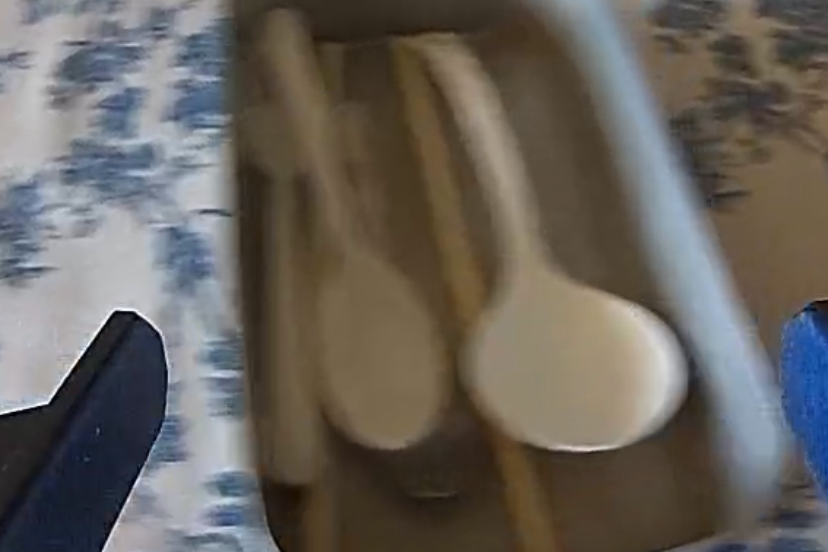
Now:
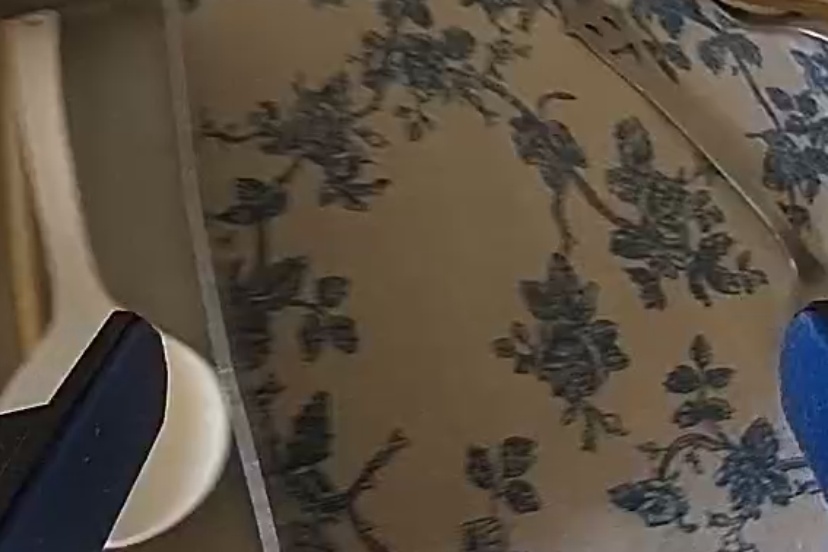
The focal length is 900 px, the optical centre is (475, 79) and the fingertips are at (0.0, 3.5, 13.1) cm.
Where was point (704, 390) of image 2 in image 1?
out of view
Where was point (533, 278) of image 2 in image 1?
out of view
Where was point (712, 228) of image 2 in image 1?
out of view
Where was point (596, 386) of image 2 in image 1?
out of view
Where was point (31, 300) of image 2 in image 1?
[468, 275]
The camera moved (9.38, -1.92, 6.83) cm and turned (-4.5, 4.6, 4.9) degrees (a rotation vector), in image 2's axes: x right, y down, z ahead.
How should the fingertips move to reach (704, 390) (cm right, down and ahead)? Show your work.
Match in image 1: out of view, so can't triangulate
Depth: about 21.0 cm
Right of the camera: about 5.7 cm
Down from the camera: about 7.8 cm
Offset = (right, down, depth) - fingertips = (5.7, 7.8, 21.0) - (0.0, 3.5, 13.1) = (5.7, 4.3, 7.9) cm
Between the fingers? no
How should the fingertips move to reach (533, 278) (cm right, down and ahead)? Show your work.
Match in image 1: out of view, so can't triangulate
Depth: about 22.7 cm
Right of the camera = (x - centre x) * depth / focal length = (533 - 475) * 22.7 / 900 = 1.5 cm
Down from the camera = (y - centre y) * depth / focal length = (278 - 79) * 22.7 / 900 = 5.0 cm
Offset = (right, down, depth) - fingertips = (1.5, 5.0, 22.7) - (0.0, 3.5, 13.1) = (1.5, 1.5, 9.6) cm
Between the fingers? no
